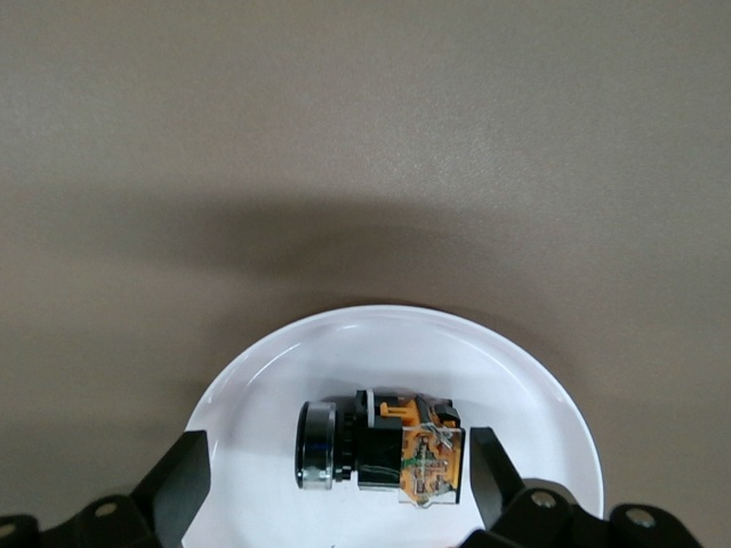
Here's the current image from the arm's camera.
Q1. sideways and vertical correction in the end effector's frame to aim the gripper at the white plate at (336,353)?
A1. 0.003 metres left, 0.023 metres up

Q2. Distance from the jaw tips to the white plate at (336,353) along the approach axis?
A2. 0.030 metres

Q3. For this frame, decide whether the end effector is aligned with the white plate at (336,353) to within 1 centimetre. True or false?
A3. false

